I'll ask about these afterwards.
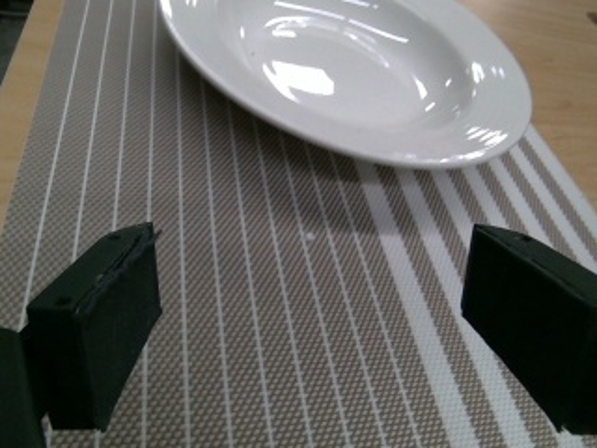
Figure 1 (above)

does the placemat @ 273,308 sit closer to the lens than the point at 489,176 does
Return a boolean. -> True
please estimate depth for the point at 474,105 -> 22.1 cm
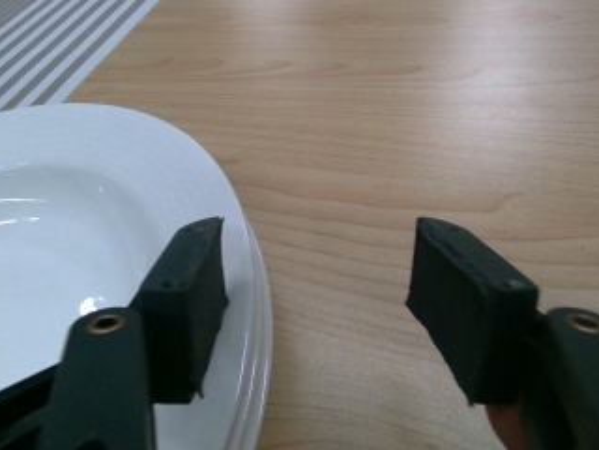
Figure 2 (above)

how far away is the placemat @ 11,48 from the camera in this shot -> 34.4 cm
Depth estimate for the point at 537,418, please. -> 6.7 cm
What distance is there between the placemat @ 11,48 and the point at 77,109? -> 26.0 cm
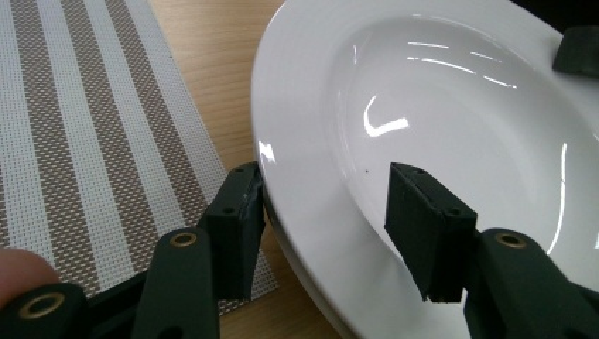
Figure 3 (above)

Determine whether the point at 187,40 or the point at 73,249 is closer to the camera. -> The point at 73,249
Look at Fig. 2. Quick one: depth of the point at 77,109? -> 16.7 cm
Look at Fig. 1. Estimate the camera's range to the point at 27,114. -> 17.0 cm
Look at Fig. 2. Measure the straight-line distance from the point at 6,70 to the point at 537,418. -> 40.5 cm
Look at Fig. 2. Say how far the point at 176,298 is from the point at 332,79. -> 21.6 cm
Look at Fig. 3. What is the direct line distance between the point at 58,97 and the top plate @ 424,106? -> 18.9 cm
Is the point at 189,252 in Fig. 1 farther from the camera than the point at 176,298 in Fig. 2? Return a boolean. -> True
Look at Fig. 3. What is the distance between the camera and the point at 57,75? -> 14.9 cm
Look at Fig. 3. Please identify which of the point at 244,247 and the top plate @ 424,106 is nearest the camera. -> The point at 244,247
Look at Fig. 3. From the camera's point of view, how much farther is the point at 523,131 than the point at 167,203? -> 5.1 cm
